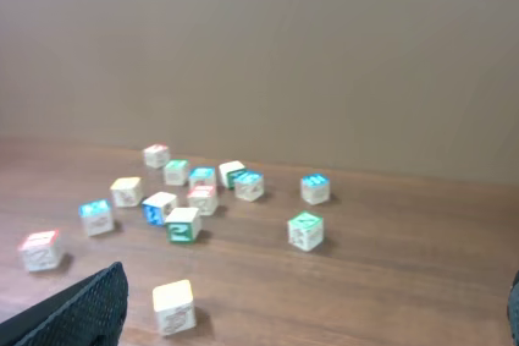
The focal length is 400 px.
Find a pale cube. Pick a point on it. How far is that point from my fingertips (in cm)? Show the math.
Where the fingertips would meet: at (317, 288), depth ≈ 9.5 cm
Pale cube: at (171, 296), depth ≈ 33.7 cm
Forward = object depth - fingertip depth = 33.7 - 9.5 = 24.2 cm
Right of the fingertips ≈ -12.6 cm
Down from the fingertips ≈ 9.6 cm
Distance = √(forward² + right² + down²) = √(24.2² + (-12.6)² + 9.6²) = 28.9 cm
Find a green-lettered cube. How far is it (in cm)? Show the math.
Location: (182, 223)
Opposite edges: (165, 224), (200, 224)
Apparent span = 200 - 165 = 35 px
Real span ≈ 4.0 cm
Distance = focal length × real span / apparent span = 400 × 4.0 / 35 = 45.7 cm
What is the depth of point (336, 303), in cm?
36.9
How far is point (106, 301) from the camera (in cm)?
8.6
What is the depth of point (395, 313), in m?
0.356
